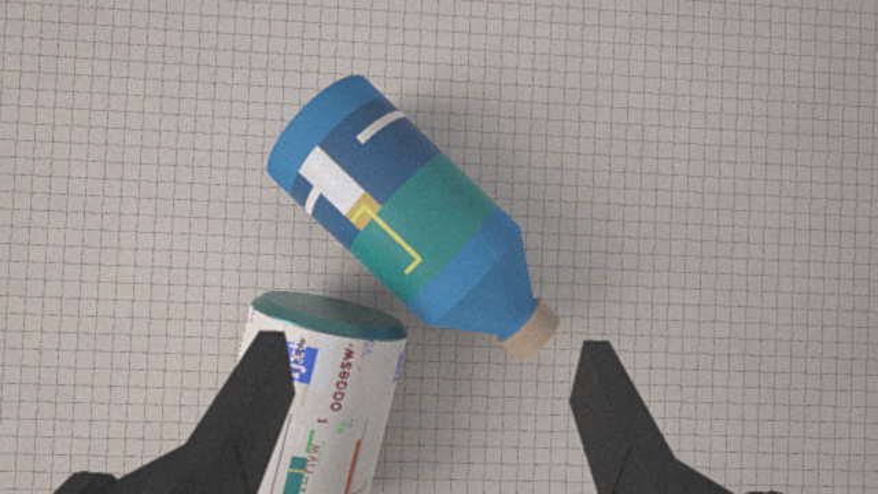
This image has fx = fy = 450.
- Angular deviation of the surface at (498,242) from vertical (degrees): 59 degrees
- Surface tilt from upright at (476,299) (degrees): 52 degrees
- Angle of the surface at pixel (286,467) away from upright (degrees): 88 degrees
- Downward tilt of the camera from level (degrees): 87 degrees
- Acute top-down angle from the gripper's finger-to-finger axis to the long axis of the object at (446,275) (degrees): 42 degrees
